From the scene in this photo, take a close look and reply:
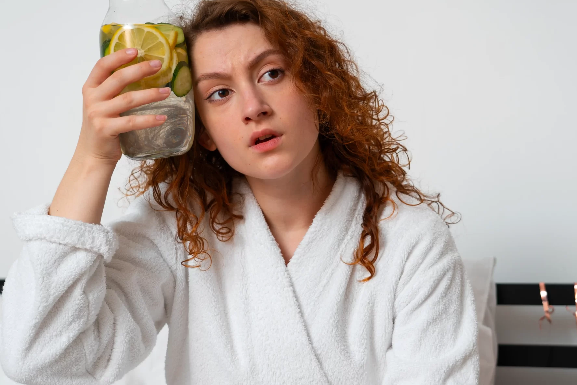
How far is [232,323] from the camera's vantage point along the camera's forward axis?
48.1 inches

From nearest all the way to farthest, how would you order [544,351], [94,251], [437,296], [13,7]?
[94,251] → [437,296] → [544,351] → [13,7]

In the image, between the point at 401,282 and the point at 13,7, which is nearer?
the point at 401,282

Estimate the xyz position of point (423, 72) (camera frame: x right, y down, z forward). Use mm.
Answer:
(359, -320, 1810)

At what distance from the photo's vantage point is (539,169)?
1.77 metres

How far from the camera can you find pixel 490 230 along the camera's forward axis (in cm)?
181

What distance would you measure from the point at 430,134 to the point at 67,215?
3.67ft

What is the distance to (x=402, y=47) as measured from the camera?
1.82 m

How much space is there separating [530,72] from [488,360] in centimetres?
74

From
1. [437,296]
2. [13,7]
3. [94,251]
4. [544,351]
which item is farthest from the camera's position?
[13,7]

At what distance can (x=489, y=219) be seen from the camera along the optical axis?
1.81 meters

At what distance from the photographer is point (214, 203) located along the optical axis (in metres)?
1.22

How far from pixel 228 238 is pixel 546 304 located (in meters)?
0.91

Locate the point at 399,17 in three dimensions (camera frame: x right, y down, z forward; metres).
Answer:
(0.30, -0.47, 1.81)

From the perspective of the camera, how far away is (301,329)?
118 cm

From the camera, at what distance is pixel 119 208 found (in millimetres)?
2045

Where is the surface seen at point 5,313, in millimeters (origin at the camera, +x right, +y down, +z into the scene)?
(-416, 178, 1000)

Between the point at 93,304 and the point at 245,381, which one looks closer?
the point at 93,304

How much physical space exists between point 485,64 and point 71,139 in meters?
1.23

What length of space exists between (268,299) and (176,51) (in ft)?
1.58

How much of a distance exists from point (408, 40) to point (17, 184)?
4.19 ft

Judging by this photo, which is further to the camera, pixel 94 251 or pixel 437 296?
pixel 437 296

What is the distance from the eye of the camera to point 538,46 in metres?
1.75
